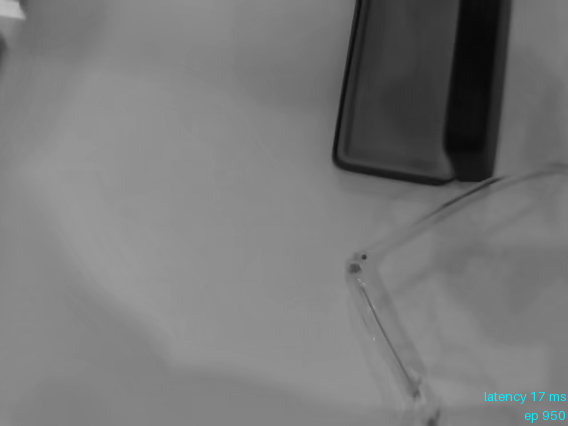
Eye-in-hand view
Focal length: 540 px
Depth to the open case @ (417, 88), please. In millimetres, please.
311 mm
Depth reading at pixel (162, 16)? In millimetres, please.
309 mm
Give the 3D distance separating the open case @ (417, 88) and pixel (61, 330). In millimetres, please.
237 mm
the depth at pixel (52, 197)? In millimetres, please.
294 mm
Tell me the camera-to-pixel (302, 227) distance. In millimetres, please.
299 mm
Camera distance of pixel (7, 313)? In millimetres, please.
285 mm
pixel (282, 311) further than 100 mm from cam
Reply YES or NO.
YES
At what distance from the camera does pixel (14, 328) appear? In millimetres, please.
284 mm
